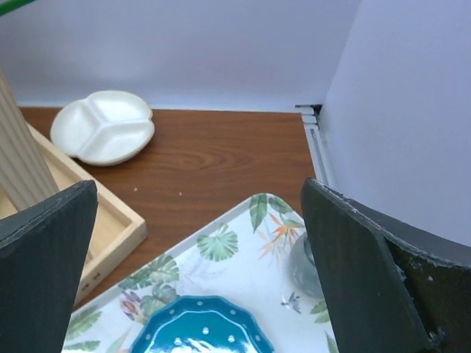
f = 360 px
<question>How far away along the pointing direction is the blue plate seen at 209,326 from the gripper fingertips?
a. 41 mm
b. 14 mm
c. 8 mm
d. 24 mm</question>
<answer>a</answer>
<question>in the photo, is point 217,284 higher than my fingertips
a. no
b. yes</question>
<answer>a</answer>
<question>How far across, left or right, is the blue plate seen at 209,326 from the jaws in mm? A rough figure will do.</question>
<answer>right by 12 mm</answer>
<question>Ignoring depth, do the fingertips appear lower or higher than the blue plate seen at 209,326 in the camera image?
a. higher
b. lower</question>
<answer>a</answer>
